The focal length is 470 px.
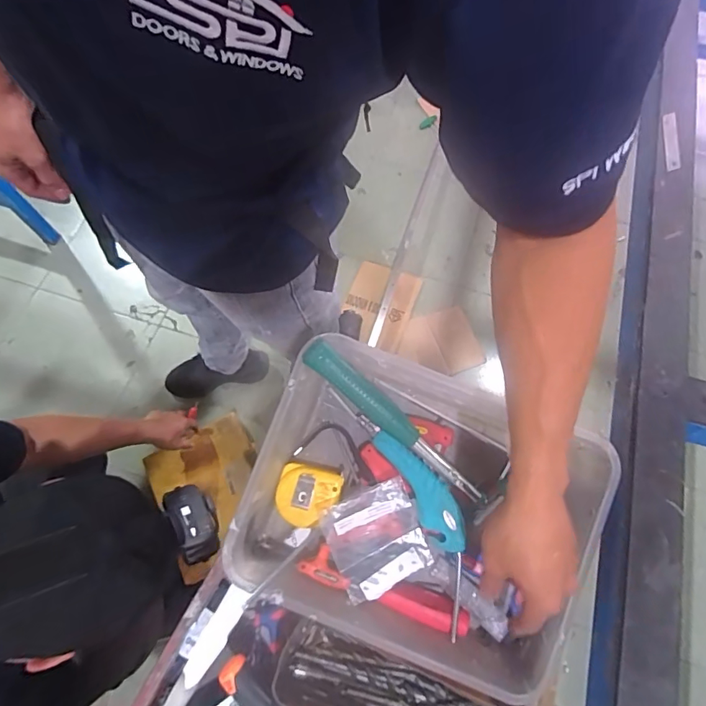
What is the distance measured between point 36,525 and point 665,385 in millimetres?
646

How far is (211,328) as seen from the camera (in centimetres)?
102.3

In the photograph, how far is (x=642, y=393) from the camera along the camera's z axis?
464mm

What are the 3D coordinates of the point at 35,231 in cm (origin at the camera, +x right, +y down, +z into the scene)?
(-95.8, -36.9, 147.7)

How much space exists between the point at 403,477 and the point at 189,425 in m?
0.79

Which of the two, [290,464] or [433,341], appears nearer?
[290,464]

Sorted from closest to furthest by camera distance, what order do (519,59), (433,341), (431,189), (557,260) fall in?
(519,59), (557,260), (433,341), (431,189)

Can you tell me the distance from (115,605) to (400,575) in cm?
28.8

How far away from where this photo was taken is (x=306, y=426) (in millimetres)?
550

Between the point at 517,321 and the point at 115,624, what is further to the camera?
the point at 115,624

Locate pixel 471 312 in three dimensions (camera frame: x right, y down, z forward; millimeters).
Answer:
(360, -124, 1389)

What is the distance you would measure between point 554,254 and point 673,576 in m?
0.31

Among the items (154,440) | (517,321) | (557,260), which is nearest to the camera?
(557,260)

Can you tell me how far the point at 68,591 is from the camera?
0.46 m

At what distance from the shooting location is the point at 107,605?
0.47 meters

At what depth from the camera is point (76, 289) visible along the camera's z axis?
1.45 meters

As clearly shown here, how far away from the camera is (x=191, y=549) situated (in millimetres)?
655

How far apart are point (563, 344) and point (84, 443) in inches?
36.12

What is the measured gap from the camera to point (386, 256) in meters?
1.51

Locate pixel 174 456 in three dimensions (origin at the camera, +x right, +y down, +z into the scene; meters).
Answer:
(-0.442, 0.257, 1.199)

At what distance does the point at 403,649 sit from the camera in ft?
1.54

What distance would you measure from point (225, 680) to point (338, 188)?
0.50m

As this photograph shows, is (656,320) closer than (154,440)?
Yes
